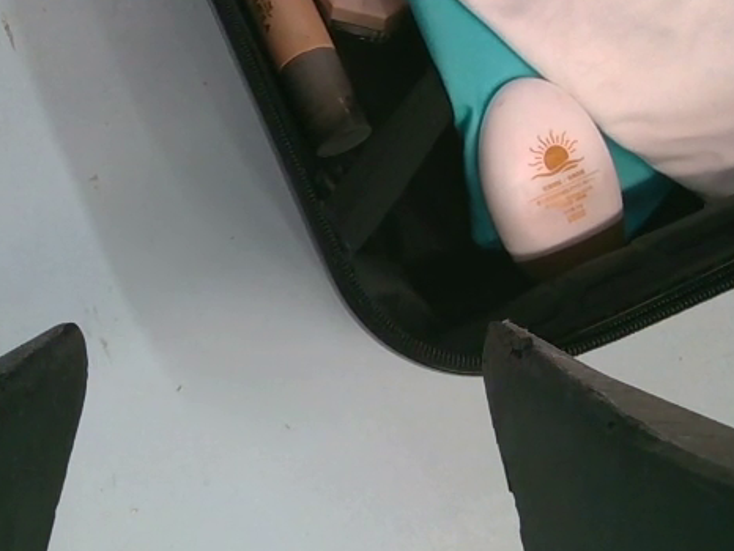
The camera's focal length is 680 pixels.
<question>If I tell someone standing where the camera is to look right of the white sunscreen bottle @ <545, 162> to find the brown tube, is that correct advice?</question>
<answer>No</answer>
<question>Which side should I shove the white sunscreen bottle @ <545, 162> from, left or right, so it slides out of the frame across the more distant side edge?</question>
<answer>Right</answer>
